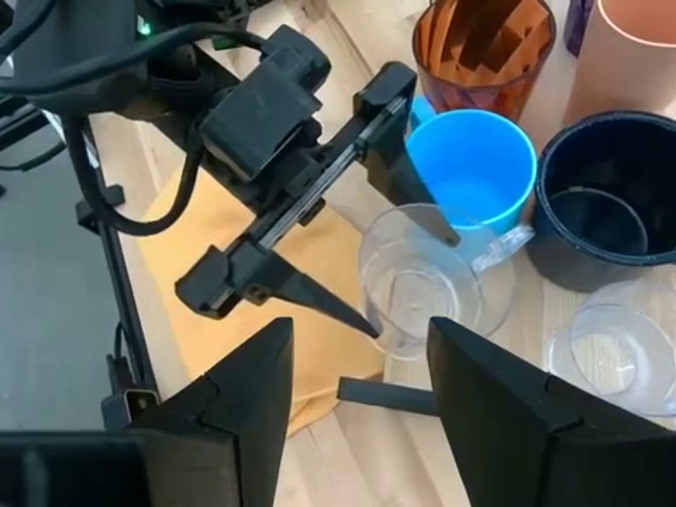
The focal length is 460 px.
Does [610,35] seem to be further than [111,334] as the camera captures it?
No

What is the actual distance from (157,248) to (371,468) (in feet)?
0.939

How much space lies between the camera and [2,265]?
163.5cm

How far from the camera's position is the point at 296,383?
1.253ft

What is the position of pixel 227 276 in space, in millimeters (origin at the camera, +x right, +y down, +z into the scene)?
(-58, 12, 238)

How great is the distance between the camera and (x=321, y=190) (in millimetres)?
271

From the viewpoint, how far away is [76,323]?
58.09 inches

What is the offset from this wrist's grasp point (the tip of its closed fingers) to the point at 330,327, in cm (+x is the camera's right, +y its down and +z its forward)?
(-1.4, 4.6, 29.2)

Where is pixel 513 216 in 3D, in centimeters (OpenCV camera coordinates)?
(10.8, -2.3, 28.5)

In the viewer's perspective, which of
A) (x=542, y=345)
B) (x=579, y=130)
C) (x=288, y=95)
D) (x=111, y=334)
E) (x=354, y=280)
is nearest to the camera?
(x=288, y=95)

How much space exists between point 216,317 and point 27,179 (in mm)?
1918

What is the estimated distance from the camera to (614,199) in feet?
1.151

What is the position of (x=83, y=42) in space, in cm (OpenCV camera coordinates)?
(-10.9, -9.0, 19.2)

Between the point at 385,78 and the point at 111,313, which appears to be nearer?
the point at 385,78

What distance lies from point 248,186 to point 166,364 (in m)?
0.264

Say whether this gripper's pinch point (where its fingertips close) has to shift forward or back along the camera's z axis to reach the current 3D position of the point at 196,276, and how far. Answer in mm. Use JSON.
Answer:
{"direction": "forward", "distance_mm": 127}

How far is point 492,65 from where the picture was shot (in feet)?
1.214

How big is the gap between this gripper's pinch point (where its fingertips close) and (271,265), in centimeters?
14.2

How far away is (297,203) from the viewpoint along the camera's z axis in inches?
10.43

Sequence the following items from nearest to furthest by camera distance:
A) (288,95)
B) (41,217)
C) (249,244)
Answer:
(288,95) < (249,244) < (41,217)

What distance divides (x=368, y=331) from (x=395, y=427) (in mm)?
161

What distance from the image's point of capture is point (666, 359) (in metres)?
0.301

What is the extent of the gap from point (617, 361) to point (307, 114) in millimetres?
273

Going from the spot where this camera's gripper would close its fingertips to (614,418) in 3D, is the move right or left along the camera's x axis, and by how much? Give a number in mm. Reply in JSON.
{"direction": "right", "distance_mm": 31}

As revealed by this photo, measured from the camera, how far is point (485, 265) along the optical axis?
0.263 m

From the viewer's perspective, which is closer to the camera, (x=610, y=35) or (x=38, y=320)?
(x=610, y=35)

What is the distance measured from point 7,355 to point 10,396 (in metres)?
0.143
